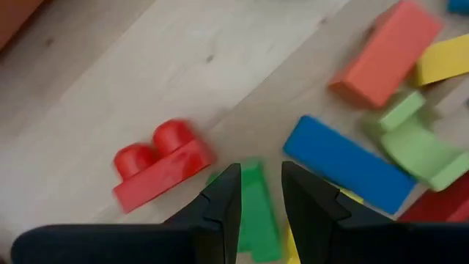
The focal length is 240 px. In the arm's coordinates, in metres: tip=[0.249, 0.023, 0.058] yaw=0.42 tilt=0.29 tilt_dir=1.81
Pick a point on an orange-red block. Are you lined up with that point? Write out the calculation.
Orange-red block: at (407, 28)
Going straight down, the gripper lands at: (245, 154)
Error right in the picture ≈ 0.096 m
Error up in the picture ≈ 0.080 m
Picture right, in the arm's axes = (cos(yaw), sin(yaw)) = (cos(0.42), sin(0.42)) = (0.913, 0.408)
Picture up, in the arm's axes = (-sin(yaw), cos(yaw)) = (-0.408, 0.913)
Move = error right × picture right + error up × picture up = 0.096 × (0.913, 0.408) + 0.080 × (-0.408, 0.913) = (0.055, 0.112) m
Target = tip + move = (0.249, 0.023) + (0.055, 0.112) = (0.304, 0.135) m
Distance to move = √(0.055² + 0.112²) = 0.125 m
Lined up (within 0.02 m)? 0.125 ≥ 0.02, so no
